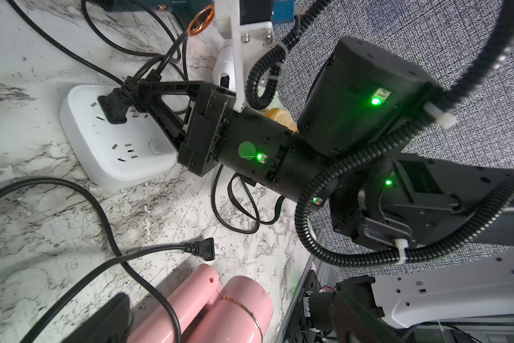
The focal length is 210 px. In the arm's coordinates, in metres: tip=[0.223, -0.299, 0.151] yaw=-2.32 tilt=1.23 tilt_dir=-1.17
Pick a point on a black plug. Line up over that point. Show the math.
Black plug: pixel (114, 108)
Where the gripper would land: (100, 313)
Gap right in the picture ≈ -0.052 m (measured in the arm's xy plane; from this camera angle, the point appears right of the landing spot)
Gap up in the picture ≈ 0.158 m
Picture right, in the arm's axes = (cos(yaw), sin(yaw)) = (cos(-2.32), sin(-2.32)) = (-0.681, -0.732)
Picture up, in the arm's axes = (-sin(yaw), cos(yaw)) = (0.732, -0.681)
Move = gap right × picture right + gap up × picture up = -0.052 × (-0.681, -0.732) + 0.158 × (0.732, -0.681) = (0.151, -0.070) m
New position = tip + move = (0.223, -0.299) + (0.151, -0.070) = (0.374, -0.369) m
Distance to move = √(0.151² + (-0.070)²) = 0.166 m
Lined up before the move (within 0.02 m)? 0.166 ≥ 0.02, so no
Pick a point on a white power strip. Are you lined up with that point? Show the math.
White power strip: pixel (117, 146)
Where the gripper would land: (100, 313)
Gap right in the picture ≈ -0.036 m (measured in the arm's xy plane; from this camera angle, the point appears right of the landing spot)
Gap up in the picture ≈ 0.127 m
Picture right, in the arm's axes = (cos(yaw), sin(yaw)) = (cos(-2.32), sin(-2.32)) = (-0.681, -0.732)
Picture up, in the arm's axes = (-sin(yaw), cos(yaw)) = (0.732, -0.681)
Move = gap right × picture right + gap up × picture up = -0.036 × (-0.681, -0.732) + 0.127 × (0.732, -0.681) = (0.117, -0.060) m
New position = tip + move = (0.223, -0.299) + (0.117, -0.060) = (0.340, -0.359) m
Distance to move = √(0.117² + (-0.060)²) = 0.131 m
Lined up (within 0.02 m)? 0.131 ≥ 0.02, so no
